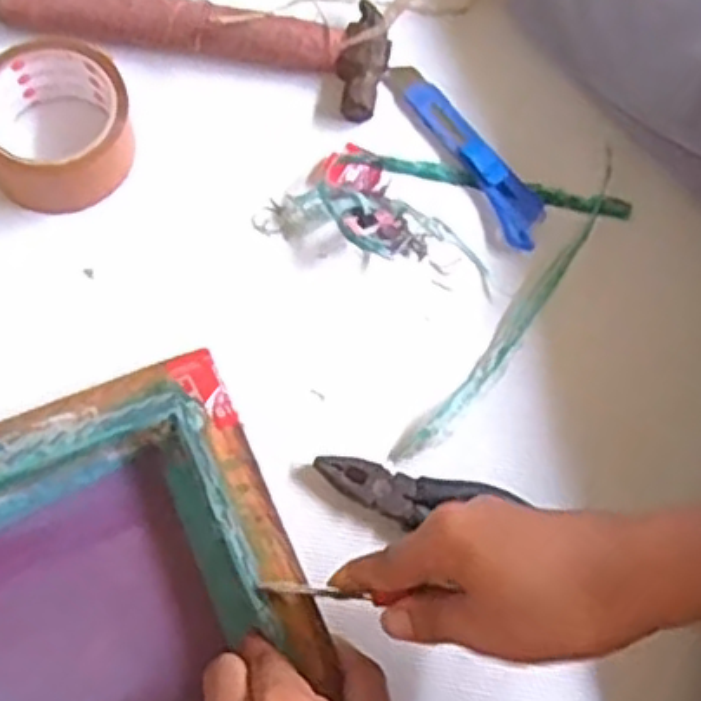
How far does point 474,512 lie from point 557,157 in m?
0.299

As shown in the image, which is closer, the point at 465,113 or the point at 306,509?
the point at 306,509

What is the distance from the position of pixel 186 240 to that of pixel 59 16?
6.80 inches

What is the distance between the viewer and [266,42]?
2.034ft

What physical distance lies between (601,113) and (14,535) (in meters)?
0.435

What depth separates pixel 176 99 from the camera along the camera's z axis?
0.615m

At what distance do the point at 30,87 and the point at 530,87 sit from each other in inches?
12.73

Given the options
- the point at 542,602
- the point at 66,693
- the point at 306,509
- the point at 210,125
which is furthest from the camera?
the point at 210,125

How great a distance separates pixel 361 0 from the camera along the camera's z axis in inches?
25.18

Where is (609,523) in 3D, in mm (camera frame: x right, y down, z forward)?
(104, 69, 403)

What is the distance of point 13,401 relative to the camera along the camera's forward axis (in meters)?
0.550

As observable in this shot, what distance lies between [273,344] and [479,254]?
0.140 m

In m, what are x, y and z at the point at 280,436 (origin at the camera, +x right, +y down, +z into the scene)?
(-0.041, 0.050, 0.565)

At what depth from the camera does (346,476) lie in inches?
21.66

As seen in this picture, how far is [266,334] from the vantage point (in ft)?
1.900

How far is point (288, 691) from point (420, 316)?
0.791 feet

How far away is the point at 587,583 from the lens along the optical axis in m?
0.399

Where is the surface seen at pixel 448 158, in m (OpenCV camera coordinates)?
(0.063, -0.123, 0.623)

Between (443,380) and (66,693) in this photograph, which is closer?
(66,693)

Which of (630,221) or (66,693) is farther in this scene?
(630,221)

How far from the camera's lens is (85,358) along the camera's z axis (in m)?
0.567

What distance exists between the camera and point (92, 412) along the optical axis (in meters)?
0.521

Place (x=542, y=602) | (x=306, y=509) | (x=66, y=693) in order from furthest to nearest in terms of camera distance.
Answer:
(x=306, y=509) → (x=66, y=693) → (x=542, y=602)
